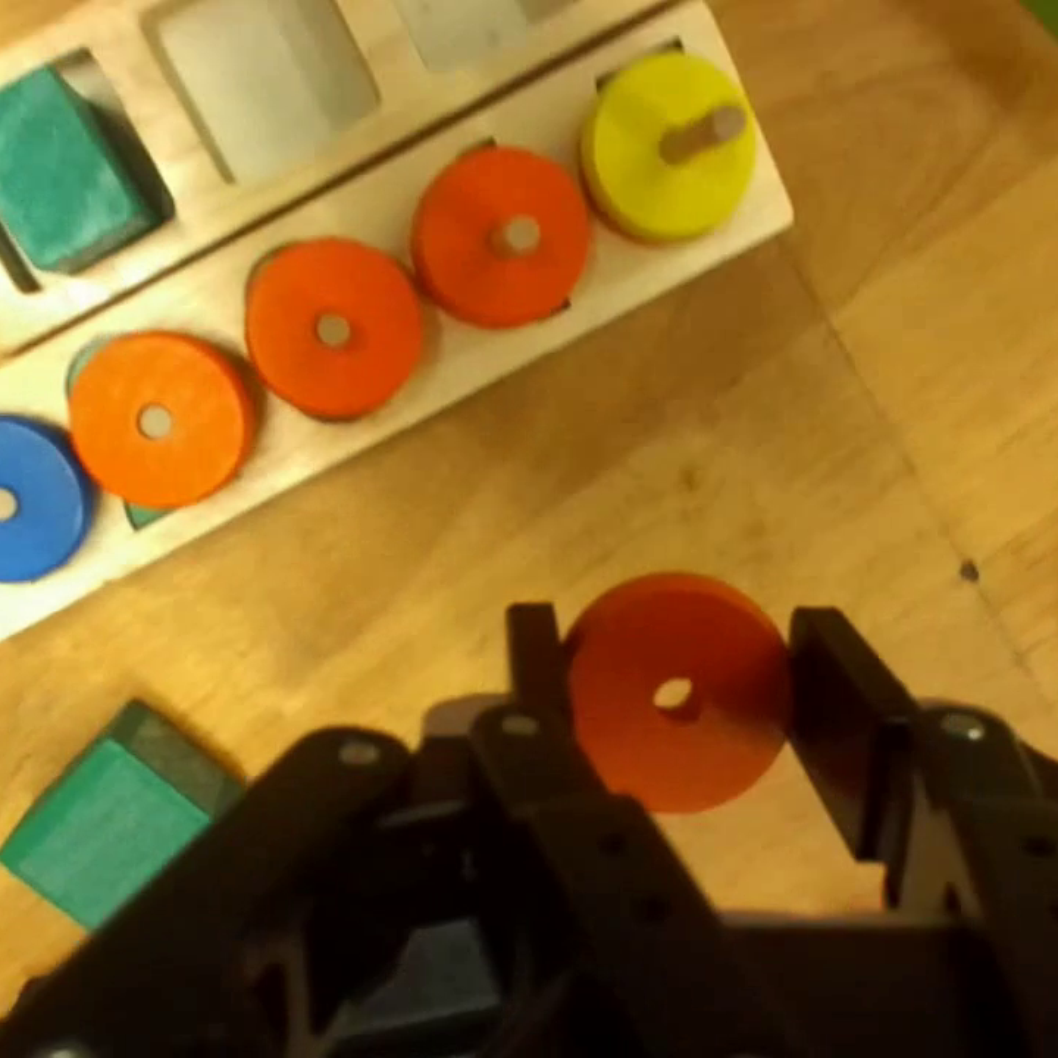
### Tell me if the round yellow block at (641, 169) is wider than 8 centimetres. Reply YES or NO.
NO

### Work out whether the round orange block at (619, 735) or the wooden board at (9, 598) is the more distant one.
Looks like the wooden board.

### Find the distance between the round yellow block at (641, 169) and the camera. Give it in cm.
I'd estimate 22.3 centimetres.

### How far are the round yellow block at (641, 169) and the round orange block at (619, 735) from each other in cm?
Close to 12.2 centimetres.

